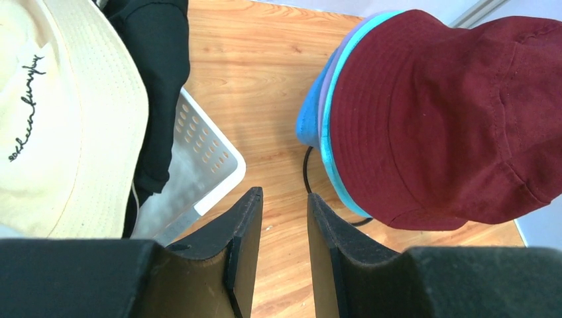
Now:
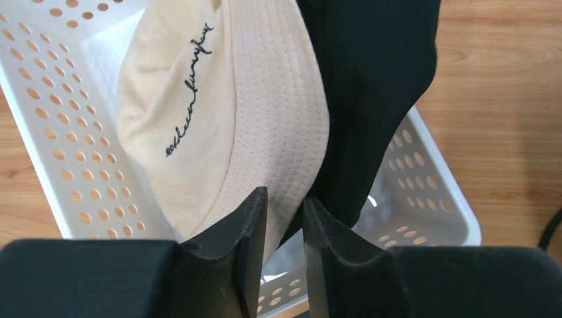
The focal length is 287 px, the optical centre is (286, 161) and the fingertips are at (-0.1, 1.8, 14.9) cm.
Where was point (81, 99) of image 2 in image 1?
out of view
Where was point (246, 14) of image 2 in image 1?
[78, 39]
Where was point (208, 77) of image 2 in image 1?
[45, 92]
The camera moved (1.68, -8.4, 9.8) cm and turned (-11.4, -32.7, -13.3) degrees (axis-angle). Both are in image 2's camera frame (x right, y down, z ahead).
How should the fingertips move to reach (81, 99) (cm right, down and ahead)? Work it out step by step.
Same point in image 1: out of view, so can't triangulate
Estimated depth ≈ 22.6 cm
Right of the camera ≈ -16.3 cm
Down from the camera ≈ -5.0 cm
Offset = (right, down, depth) - fingertips = (-16.3, -5.0, 22.6) - (-0.1, 1.8, 14.9) = (-16.2, -6.8, 7.7) cm
Is that point where the fingertips would close? no
